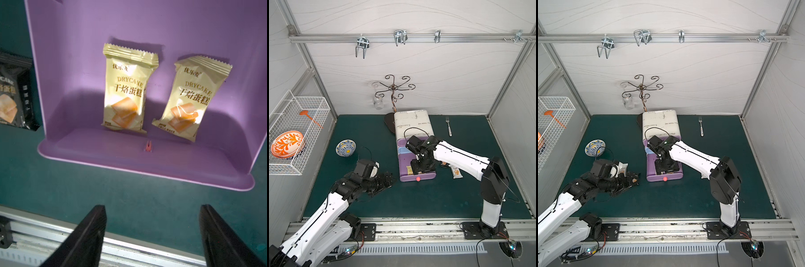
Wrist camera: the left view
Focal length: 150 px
Please state the horizontal and vertical adjustment that aligns the gripper's axis with the black packet at 8,92. Use inches.

6.4 to the left, 1.9 up

Would moving the gripper 3 inches in its pointing direction leave it still before the black packet at 8,92? True or false?

true

